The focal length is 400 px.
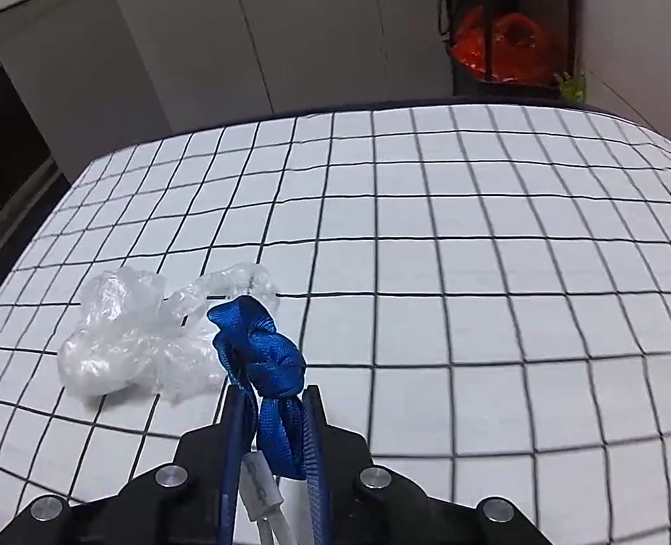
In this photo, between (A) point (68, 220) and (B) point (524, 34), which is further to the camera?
(B) point (524, 34)

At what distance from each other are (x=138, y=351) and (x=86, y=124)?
0.866m

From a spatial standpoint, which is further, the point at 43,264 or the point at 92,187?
the point at 92,187

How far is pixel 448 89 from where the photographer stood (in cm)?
102.8

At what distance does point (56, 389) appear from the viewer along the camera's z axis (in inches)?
8.13

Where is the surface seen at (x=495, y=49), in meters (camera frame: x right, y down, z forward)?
(0.311, -0.413, 0.621)

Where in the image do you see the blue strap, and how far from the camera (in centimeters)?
(269, 379), 11.9 centimeters

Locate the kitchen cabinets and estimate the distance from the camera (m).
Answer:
[302, 6], 0.888 m

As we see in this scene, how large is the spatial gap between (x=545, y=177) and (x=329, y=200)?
178 mm

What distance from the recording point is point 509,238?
0.814 feet

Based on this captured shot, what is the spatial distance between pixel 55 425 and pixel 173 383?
0.297 ft

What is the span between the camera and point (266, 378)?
119 millimetres

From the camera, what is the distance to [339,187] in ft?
1.007

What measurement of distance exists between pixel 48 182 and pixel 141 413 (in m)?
0.741

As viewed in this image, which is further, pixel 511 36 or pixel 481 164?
pixel 511 36

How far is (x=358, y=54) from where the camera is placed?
982 millimetres

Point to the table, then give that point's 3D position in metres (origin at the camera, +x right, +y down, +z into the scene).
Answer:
(530,320), at (0.109, 0.024, 0.203)

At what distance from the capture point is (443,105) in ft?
1.244

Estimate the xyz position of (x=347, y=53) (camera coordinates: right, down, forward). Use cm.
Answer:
(5.4, -59.6, 98.2)

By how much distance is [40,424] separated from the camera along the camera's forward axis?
0.188 meters
